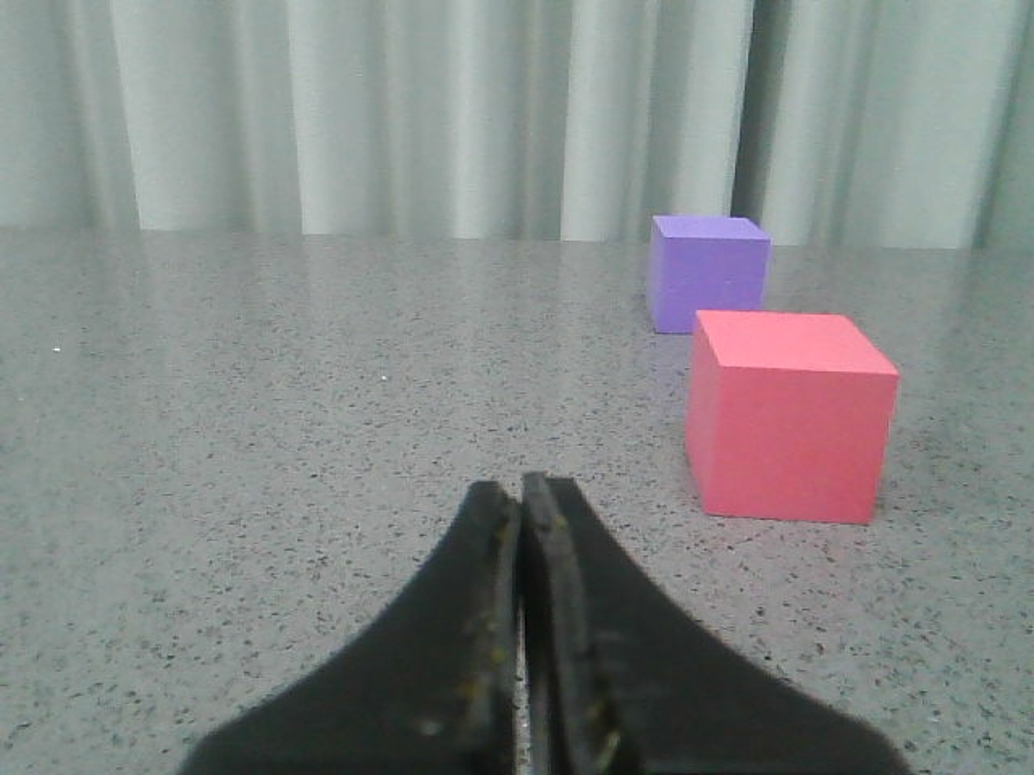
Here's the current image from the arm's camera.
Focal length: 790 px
1. How much distance separates the camera from the purple cube at pixel <708, 259> in centimeters?
45.3 centimeters
2. How much distance separates the camera from the red-pink cube at pixel <792, 391> in centimeters?
27.1 centimeters
3. Judging by the image, how wide do you think the red-pink cube at pixel <792, 391> is in centimeters?
7.4 centimeters
4. Measure how far the red-pink cube at pixel <792, 391> and the purple cube at pixel <708, 259> are from each other. In centimeters, please.
19.5 centimeters
